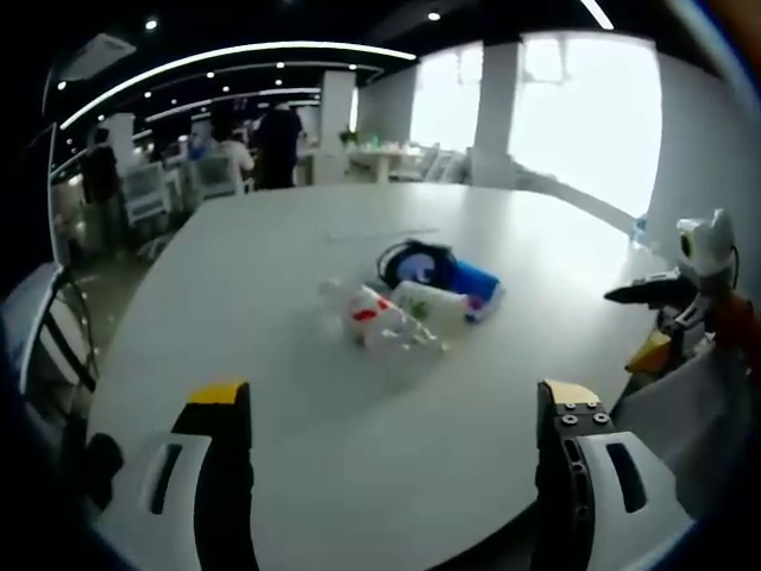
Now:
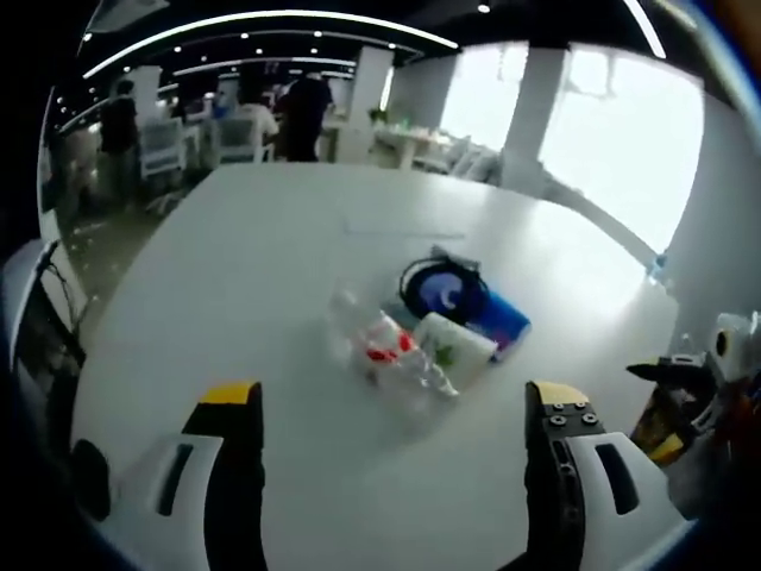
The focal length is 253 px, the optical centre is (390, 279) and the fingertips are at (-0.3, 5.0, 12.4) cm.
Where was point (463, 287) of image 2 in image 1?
[435, 264]
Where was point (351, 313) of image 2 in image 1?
[337, 293]
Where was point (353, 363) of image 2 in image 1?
[344, 335]
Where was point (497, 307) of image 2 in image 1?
[466, 273]
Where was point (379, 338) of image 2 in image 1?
[360, 304]
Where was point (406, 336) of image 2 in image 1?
[383, 299]
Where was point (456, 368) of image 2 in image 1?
[430, 318]
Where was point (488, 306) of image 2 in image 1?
[458, 274]
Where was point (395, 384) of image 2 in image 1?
[381, 346]
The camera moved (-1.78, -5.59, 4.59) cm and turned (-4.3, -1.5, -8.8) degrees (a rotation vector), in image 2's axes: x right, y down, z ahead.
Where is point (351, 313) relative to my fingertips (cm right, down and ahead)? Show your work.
Same point in image 1: (337, 293)
Lens distortion: small
With the camera's turn undone = (337, 293) rotated by (4.3, 1.5, 8.8) degrees = (344, 266)
Parallax in y = 266 - 313 = -47 px
Pixels from centre = 266 - 279 = -13 px
Depth = (focal length * move down - pixels from centre * move ahead) / parallax = (253 * (-5.59) - (-13) * 4.59) / (-47) = (-1414.27 - (-59.67)) / (-47) = -1354.6 / (-47) = 28.8 cm
Right of the camera = (x - centre x) * depth / focal length = (351 - 390) * 28.8 / 253 = -4.4 cm
Down from the camera = (y - centre y) * depth / focal length = (313 - 279) * 28.8 / 253 = 3.9 cm
From the fingertips = (right, down, depth) - fingertips = (-4.4, 3.9, 28.8) - (-0.3, 5.0, 12.4) = (-4.1, -1.1, 16.4) cm
Would the fingertips close on that exact spot? no
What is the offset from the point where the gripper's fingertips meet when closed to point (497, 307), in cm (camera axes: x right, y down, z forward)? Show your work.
Same point in image 1: (466, 273)
Lens distortion: small
With the camera's turn undone = (466, 273) rotated by (4.3, 1.5, 8.8) degrees = (475, 266)
Parallax in y = 266 - 307 = -41 px
Pixels from centre = 266 - 279 = -13 px
Depth = (focal length * move down - pixels from centre * move ahead) / parallax = (253 * (-5.59) - (-13) * 4.59) / (-41) = (-1414.27 - (-59.67)) / (-41) = -1354.6 / (-41) = 33.0 cm
Right of the camera ≈ 14.9 cm
Down from the camera ≈ 3.9 cm
From the fingertips = (right, down, depth) - fingertips = (14.9, 3.9, 33.0) - (-0.3, 5.0, 12.4) = (15.2, -1.1, 20.6) cm
Would the fingertips close on that exact spot? no
